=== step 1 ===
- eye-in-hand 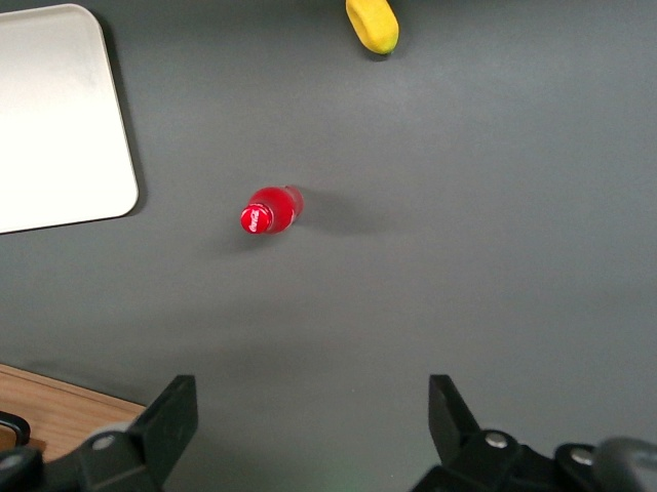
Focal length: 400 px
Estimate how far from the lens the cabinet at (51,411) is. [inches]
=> 21.7
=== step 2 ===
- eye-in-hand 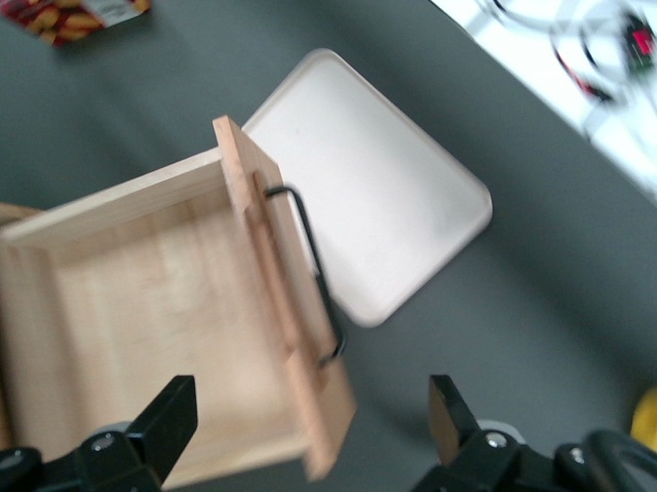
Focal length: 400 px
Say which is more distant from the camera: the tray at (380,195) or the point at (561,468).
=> tray at (380,195)
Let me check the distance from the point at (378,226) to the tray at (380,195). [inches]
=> 1.9
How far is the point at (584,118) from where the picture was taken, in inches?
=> 21.7
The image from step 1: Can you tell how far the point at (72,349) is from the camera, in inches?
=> 23.4
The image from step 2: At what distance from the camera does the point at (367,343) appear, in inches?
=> 23.1
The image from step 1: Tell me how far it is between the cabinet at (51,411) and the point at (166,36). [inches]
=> 21.3
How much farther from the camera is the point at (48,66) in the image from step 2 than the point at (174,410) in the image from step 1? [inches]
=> 23.7
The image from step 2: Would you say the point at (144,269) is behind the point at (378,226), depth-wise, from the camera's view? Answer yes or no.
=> no
